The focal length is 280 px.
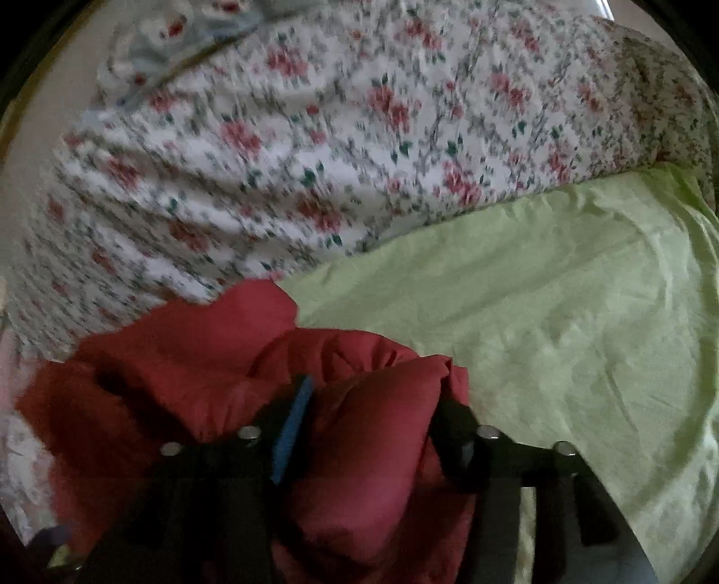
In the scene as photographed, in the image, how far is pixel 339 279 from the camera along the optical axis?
0.27m

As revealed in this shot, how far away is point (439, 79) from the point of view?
0.20 m

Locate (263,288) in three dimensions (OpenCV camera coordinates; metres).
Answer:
(-0.085, -0.015, 0.220)

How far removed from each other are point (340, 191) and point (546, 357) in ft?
0.72

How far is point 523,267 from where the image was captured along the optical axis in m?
0.21

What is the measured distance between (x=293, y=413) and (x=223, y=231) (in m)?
0.23

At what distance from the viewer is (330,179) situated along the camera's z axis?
9.12 inches

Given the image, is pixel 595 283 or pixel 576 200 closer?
pixel 595 283

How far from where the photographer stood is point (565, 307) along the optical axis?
0.17 m

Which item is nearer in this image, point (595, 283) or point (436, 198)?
point (595, 283)

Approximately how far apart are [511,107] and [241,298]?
341mm

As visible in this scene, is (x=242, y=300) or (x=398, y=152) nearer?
(x=242, y=300)

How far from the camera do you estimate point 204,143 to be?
19.6 cm

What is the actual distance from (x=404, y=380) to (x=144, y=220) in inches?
11.87

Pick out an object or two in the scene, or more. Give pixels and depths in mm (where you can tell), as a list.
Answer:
- jacket (188, 359)
- green sheet (561, 314): 172 mm

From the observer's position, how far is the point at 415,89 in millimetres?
209

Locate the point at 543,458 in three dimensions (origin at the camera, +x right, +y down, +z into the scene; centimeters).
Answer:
(5.5, 4.7, 6.3)

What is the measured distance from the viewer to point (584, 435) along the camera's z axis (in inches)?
4.53
